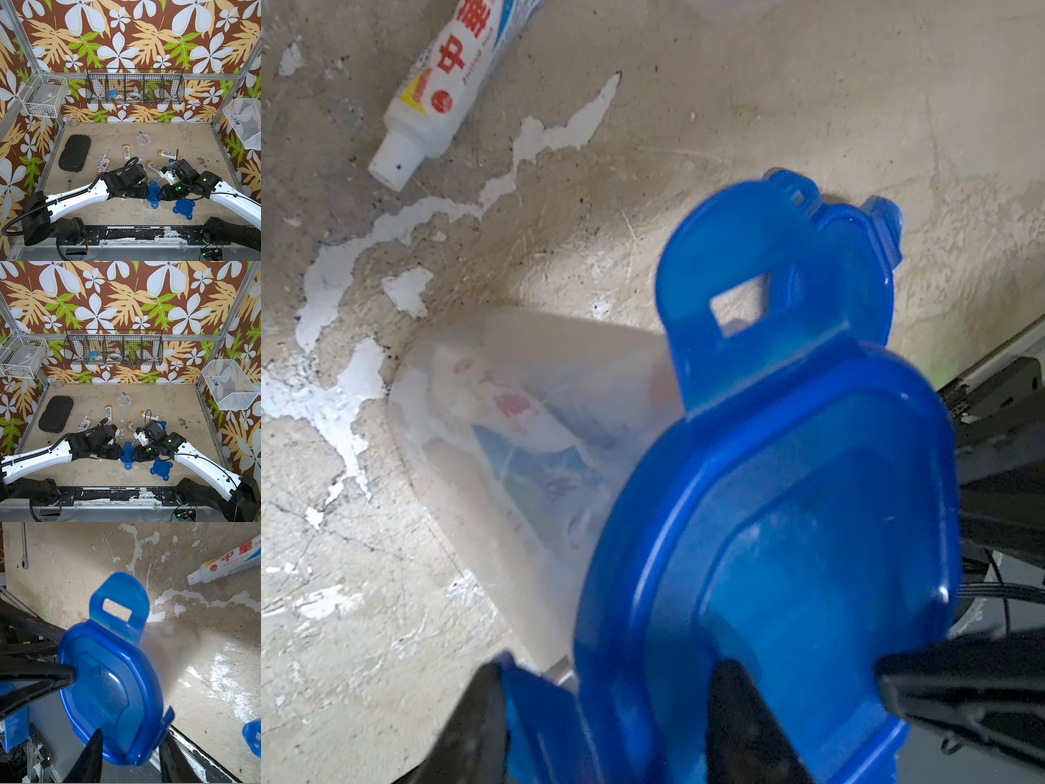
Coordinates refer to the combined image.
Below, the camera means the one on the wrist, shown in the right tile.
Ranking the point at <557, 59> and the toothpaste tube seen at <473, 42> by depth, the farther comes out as the point at <557, 59>.
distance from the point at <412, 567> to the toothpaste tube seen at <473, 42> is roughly 16.2 centimetres
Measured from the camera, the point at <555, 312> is 22.9 centimetres away.
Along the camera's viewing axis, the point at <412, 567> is 21.7 centimetres out.
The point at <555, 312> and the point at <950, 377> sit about 27.2 centimetres from each other.
